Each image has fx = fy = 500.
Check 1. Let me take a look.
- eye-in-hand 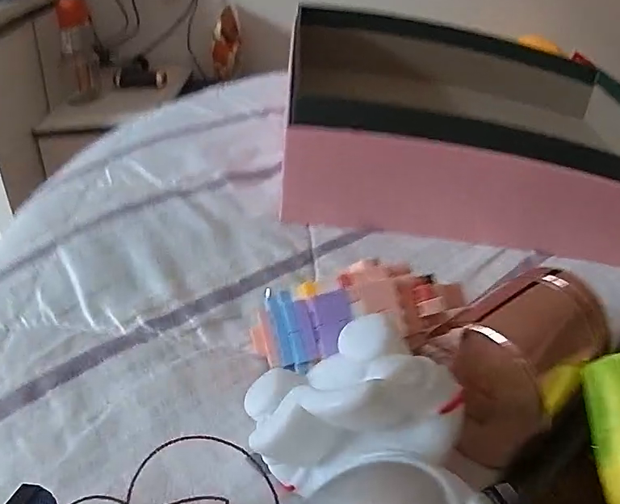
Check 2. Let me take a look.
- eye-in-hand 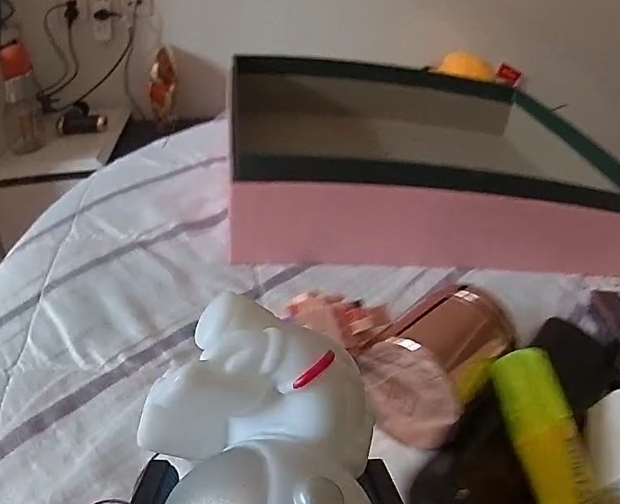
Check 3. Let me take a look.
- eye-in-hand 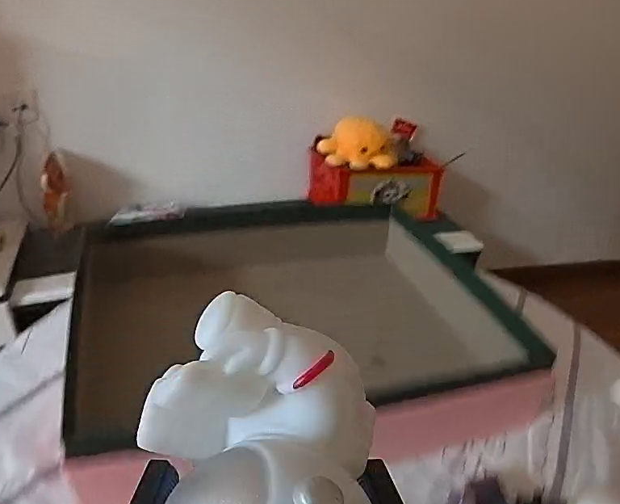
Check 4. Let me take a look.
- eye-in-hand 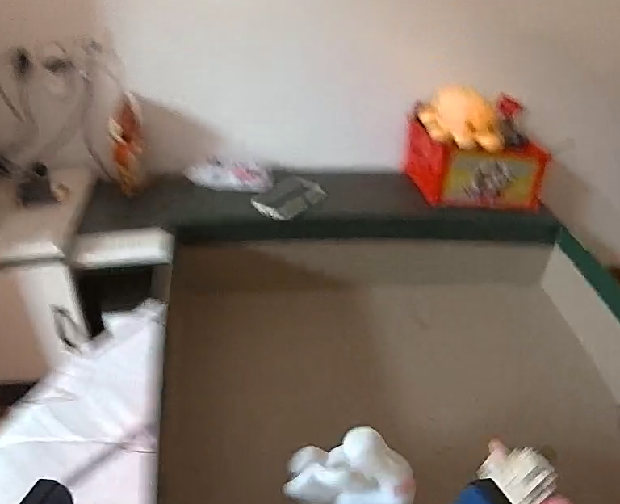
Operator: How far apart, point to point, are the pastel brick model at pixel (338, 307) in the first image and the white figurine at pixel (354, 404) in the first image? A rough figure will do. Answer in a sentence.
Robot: The pastel brick model at pixel (338, 307) in the first image and the white figurine at pixel (354, 404) in the first image are 3 cm apart.
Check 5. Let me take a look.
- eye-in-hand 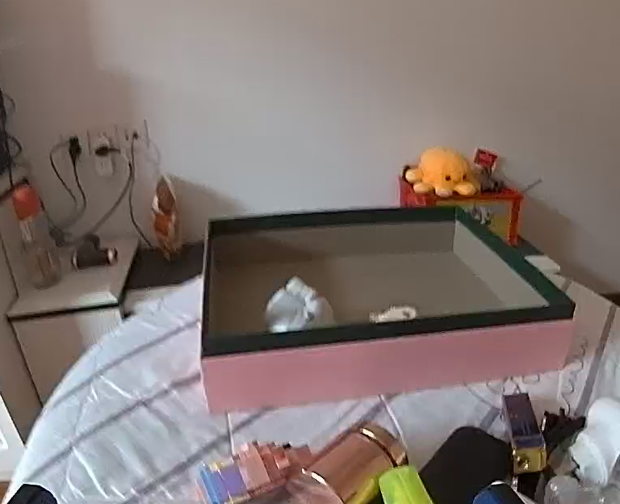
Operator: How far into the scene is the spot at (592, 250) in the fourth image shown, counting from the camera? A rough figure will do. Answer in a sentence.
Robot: The image puts the spot at (592, 250) in the fourth image shown at a depth of 165 cm.
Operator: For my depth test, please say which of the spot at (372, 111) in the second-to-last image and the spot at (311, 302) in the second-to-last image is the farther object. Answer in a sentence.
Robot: Comparing the spot at (311, 302) in the second-to-last image and the spot at (372, 111) in the second-to-last image, the more distant object is the spot at (372, 111) in the second-to-last image.
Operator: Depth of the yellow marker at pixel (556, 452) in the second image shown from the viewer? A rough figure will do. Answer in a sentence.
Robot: The yellow marker at pixel (556, 452) in the second image shown lies at roughly 14 cm from the camera.
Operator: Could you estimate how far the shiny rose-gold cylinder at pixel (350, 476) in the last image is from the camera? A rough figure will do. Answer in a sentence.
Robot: The range from the camera to the shiny rose-gold cylinder at pixel (350, 476) in the last image is 22 cm.
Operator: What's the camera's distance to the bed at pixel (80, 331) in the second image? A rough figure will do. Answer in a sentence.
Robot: The distance from the camera to the bed at pixel (80, 331) in the second image is 19 cm.
